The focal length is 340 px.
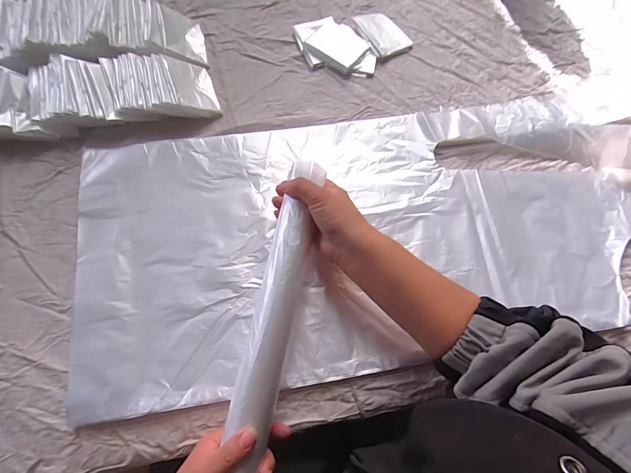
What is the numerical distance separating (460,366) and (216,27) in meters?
0.560

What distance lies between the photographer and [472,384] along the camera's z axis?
0.268m

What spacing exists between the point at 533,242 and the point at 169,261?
42.8 centimetres

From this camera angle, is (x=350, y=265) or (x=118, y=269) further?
(x=118, y=269)

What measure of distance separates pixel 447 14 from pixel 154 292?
60.3 cm

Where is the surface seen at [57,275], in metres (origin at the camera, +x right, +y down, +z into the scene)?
(-0.286, 0.043, 0.381)

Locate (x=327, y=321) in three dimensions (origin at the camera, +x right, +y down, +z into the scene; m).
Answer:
(0.012, 0.091, 0.368)

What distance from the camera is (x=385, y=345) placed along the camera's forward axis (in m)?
0.364

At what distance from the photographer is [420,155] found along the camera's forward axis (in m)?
0.447

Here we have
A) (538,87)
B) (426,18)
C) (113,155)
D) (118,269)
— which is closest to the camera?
(118,269)

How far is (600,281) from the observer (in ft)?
1.289

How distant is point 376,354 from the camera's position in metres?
0.359

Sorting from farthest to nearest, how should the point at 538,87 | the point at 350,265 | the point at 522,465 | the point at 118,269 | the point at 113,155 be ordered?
the point at 538,87, the point at 113,155, the point at 118,269, the point at 350,265, the point at 522,465

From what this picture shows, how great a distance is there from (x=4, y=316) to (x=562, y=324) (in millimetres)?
522

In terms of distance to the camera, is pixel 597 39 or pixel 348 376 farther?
pixel 597 39

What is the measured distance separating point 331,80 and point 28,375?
1.651 feet

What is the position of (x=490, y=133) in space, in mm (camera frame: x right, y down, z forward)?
(236, -139, 466)

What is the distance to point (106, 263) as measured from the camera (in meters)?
0.381

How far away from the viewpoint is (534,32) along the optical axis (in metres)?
0.552

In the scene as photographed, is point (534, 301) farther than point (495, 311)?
Yes

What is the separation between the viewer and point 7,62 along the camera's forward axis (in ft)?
1.426

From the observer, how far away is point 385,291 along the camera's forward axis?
1.045 feet

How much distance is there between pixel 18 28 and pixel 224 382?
0.511 m
